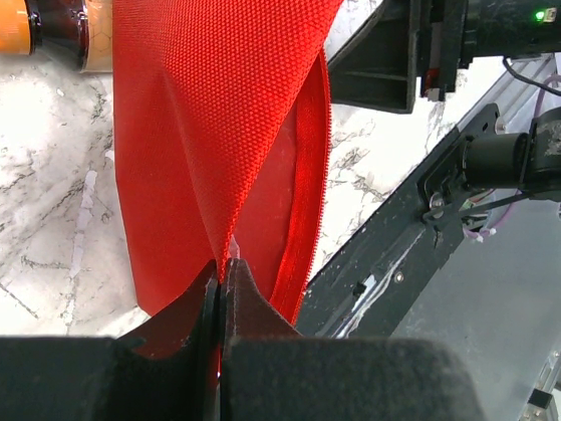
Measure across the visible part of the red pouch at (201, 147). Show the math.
Real span: about 7.8 cm
Endpoints: (115, 147), (327, 147)
Span in the image = 327 - 115 = 212 px
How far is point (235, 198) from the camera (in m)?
0.106
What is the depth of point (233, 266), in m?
0.132
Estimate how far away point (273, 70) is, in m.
0.099
